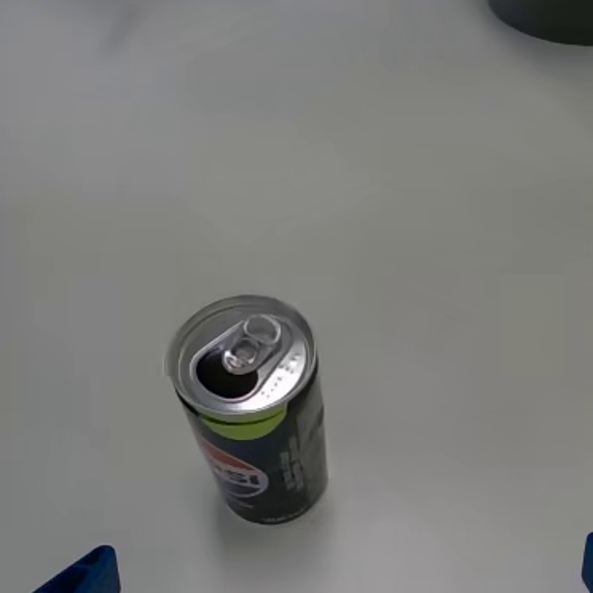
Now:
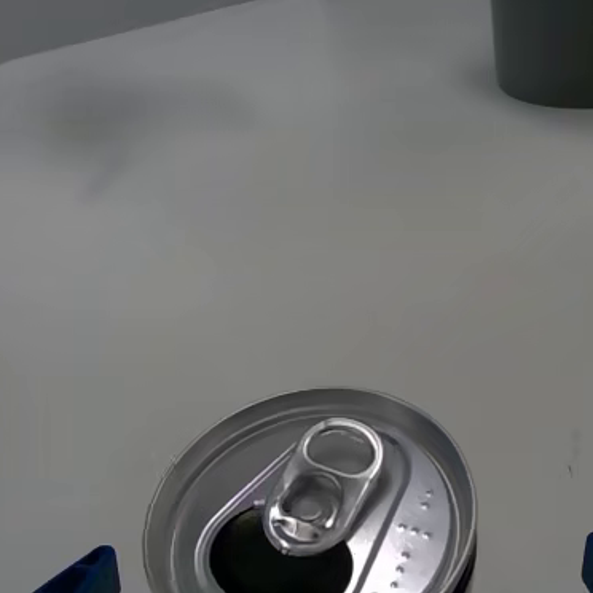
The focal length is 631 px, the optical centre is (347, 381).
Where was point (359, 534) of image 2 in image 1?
[263, 368]
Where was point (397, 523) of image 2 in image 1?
[279, 366]
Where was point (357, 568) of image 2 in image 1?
[259, 381]
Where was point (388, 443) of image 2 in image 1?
[284, 328]
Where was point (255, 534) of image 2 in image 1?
[218, 362]
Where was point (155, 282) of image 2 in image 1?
[163, 153]
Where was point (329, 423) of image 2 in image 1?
[258, 315]
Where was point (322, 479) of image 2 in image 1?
[251, 341]
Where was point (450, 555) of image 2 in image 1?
[298, 382]
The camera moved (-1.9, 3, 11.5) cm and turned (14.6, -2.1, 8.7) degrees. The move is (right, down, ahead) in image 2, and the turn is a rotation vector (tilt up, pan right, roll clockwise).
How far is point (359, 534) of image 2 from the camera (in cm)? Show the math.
In image 1: (263, 368)
Lens distortion: small
With the camera's turn undone = (263, 368) rotated by (-14.6, 2.1, -8.7) degrees = (296, 542)
Parallax in x = 296 - 359 = -63 px
Pixels from centre = 296 - 347 = -51 px
Depth = (focal length * move right - pixels from centre * move ahead) / parallax = (631 * (-1.9) - (-51) * 11.5) / (-63) = (-1198.9 - (-586.5)) / (-63) = -612.4 / (-63) = 9.7 cm
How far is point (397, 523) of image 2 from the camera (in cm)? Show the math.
In image 1: (279, 366)
Lens distortion: small
With the camera's turn undone = (279, 366) rotated by (-14.6, 2.1, -8.7) degrees = (312, 538)
Parallax in x = 312 - 397 = -85 px
Pixels from centre = 312 - 347 = -35 px
Depth = (focal length * move right - pixels from centre * move ahead) / parallax = (631 * (-1.9) - (-35) * 11.5) / (-85) = (-1198.9 - (-402.5)) / (-85) = -796.4 / (-85) = 9.4 cm
